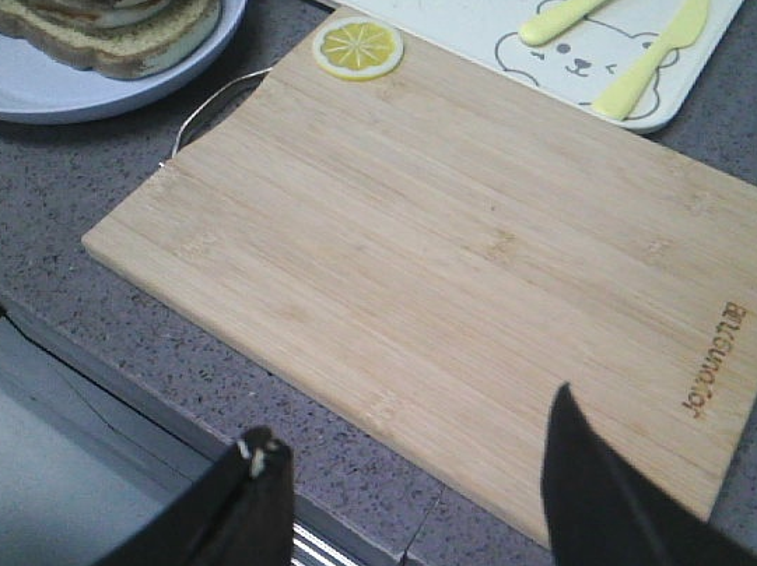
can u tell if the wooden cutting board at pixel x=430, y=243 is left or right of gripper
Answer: Right
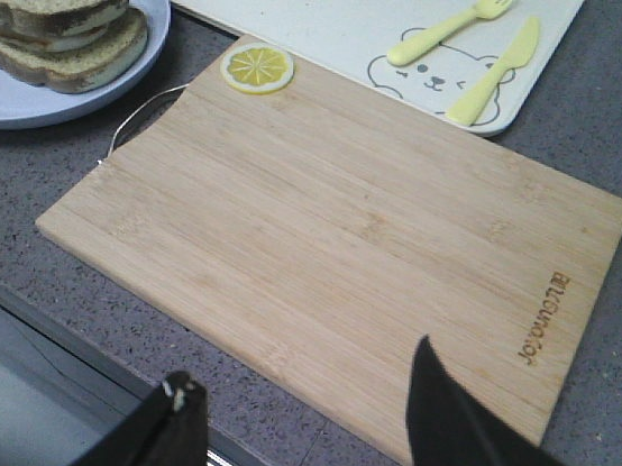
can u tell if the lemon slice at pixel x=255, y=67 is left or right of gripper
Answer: Left
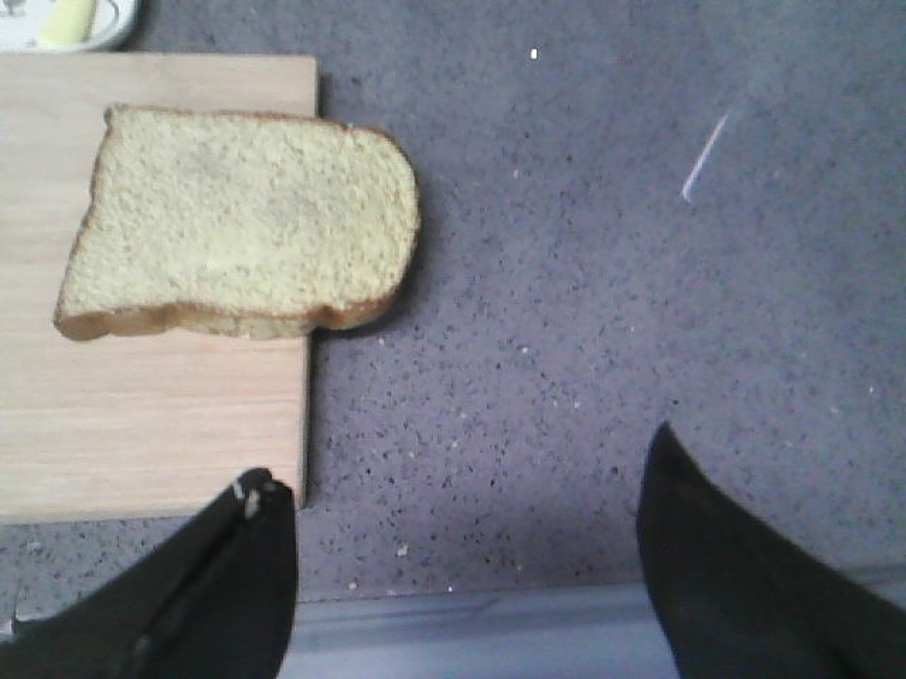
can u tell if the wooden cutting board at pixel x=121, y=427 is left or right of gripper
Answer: Left
